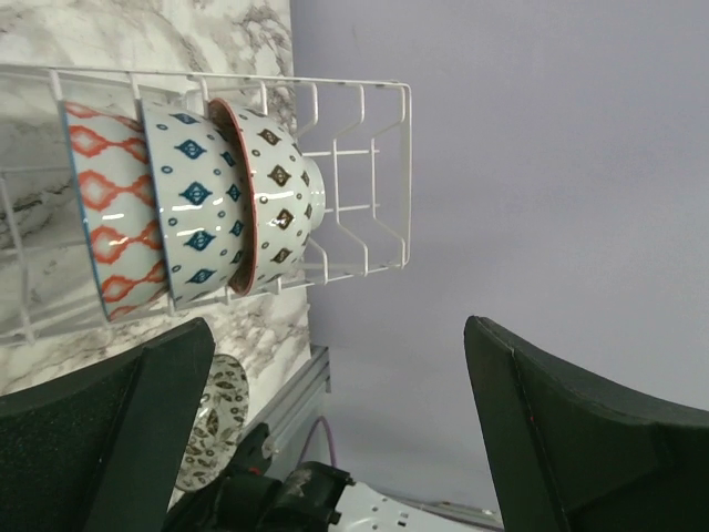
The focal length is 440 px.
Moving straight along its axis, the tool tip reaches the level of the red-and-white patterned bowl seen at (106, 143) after 86 mm.
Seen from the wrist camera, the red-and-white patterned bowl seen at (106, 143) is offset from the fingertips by 104 mm left.
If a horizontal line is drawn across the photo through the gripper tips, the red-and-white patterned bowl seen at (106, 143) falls above it.
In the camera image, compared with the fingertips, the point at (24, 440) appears lower.
